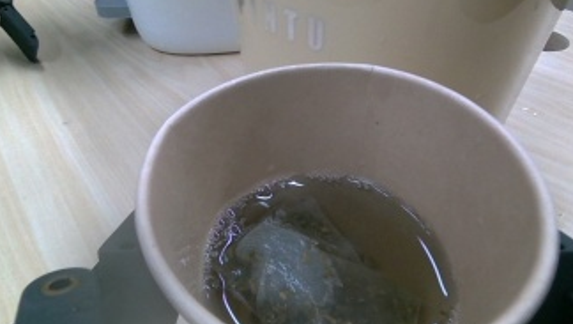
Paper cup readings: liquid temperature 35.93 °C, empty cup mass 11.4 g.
> Which is closer: the spot at pixel [333, 91], the spot at pixel [18, 227]? Reply in plain English.
I'd say the spot at pixel [333, 91].
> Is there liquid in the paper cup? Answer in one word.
Yes
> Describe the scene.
A brown paper cup is seen from above, with a wet tea bag sitting in dark liquid. Dark gripper parts show on either side of the cup. Behind it are a tan container with raised lettering and a whitish container, on a light wood-grain surface.
> How far is the spot at pixel [23, 185] to the point at [336, 133]? A rough figure will do. Reply in plain English.
I get 195 millimetres.
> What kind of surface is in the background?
A light wood-grain surface
> At what distance from the camera does the spot at pixel [239, 151] appear? A rough figure will do. Reply in plain English.
The spot at pixel [239, 151] sits about 106 millimetres away.
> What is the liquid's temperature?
35.93 °C
> Along the viewing direction, how far away is the point at [336, 133]? A rough figure will do. Reply in plain English.
Looks like 115 millimetres.
